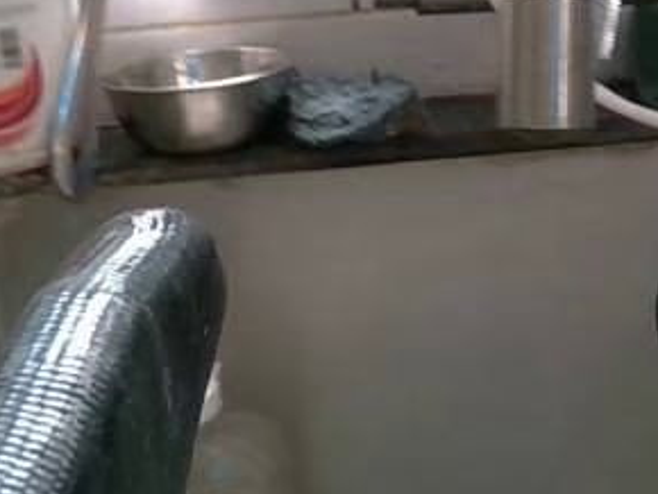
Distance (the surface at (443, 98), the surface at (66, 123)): 7 in
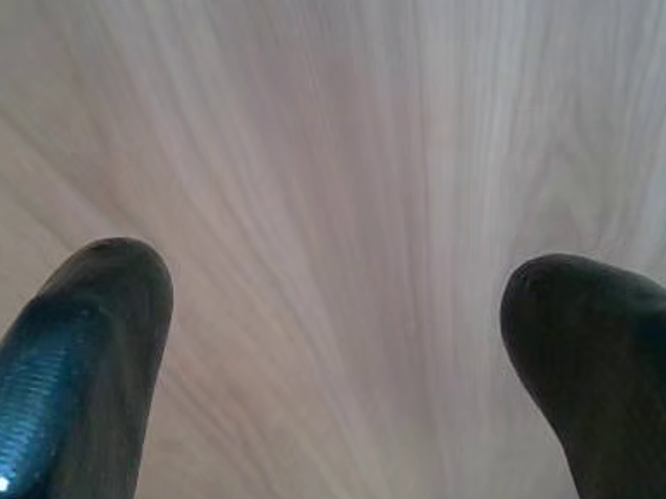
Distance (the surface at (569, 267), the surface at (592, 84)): 6 in
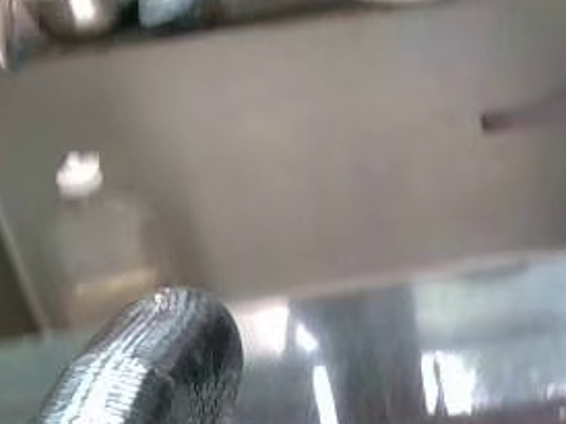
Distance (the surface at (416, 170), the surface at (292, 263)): 5 in
